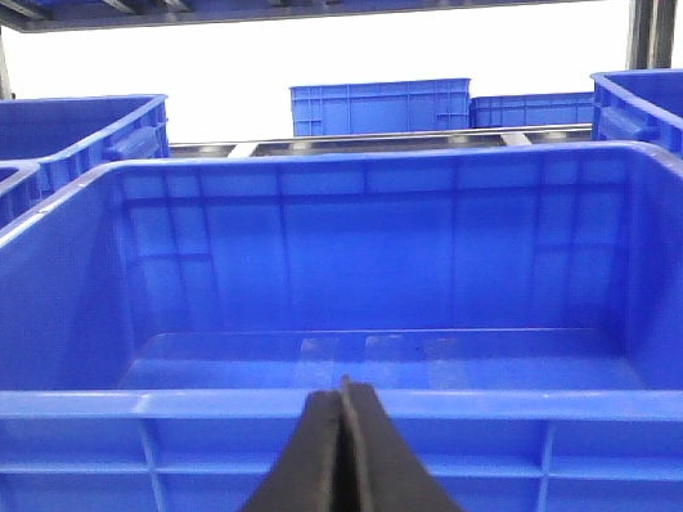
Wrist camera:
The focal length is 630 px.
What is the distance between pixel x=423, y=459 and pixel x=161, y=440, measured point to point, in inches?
around 3.7 in
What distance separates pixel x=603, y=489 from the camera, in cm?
around 22.2 cm
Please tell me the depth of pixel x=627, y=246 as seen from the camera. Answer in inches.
around 19.5 in
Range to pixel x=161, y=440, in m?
around 0.225 m
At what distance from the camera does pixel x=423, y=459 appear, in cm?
around 22.0 cm
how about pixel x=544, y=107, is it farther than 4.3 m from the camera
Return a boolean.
false
